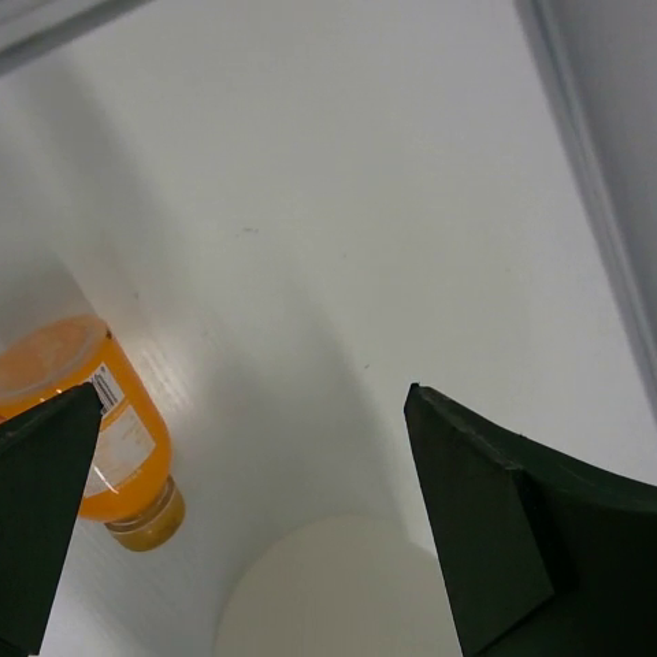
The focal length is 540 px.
The arm's lateral step to align the jaws with the orange bottle at pixel (130, 493) is 0.06 m to the left.
